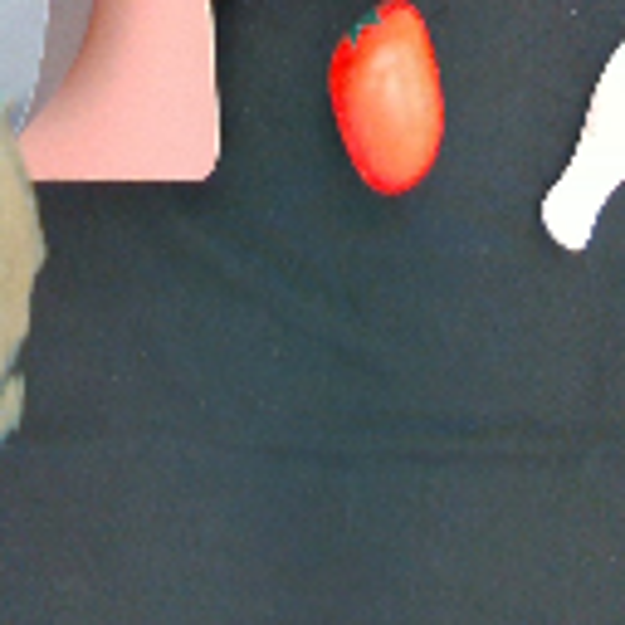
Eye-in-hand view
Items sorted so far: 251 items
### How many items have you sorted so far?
I have sorted 251 items so far.

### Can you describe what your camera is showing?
A red, tomato-like item with a bit of green at its top lies on a dark cloth, with part of a pink object at the upper left, a tan object at the left edge and a white object at the right edge.

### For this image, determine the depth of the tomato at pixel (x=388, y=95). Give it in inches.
11.5 inches, roughly.

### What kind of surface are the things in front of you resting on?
They are resting on a dark, slightly creased cloth.

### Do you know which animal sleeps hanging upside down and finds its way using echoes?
Many bats sleep hanging upside down and find their way using echoes.

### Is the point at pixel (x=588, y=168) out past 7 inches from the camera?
Yes.

